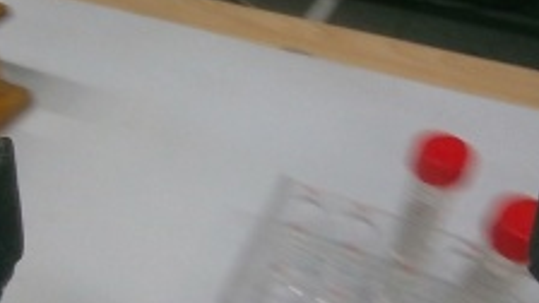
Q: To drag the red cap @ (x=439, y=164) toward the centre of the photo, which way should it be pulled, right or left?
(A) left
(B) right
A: A
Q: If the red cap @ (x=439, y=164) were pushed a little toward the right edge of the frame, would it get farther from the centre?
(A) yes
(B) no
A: A
